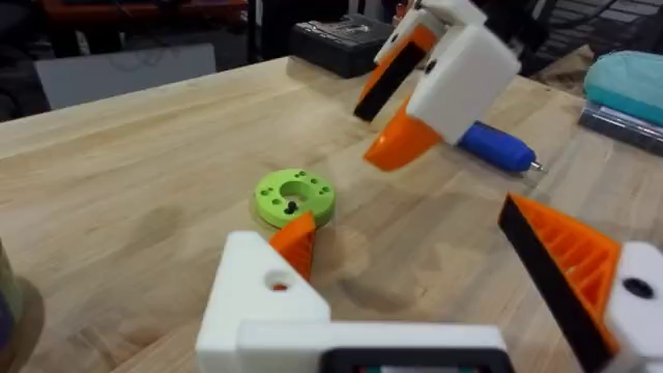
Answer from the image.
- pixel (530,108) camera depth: 0.738m
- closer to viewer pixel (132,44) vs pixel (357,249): pixel (357,249)
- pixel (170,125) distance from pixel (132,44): 1.178m
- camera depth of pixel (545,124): 0.685m
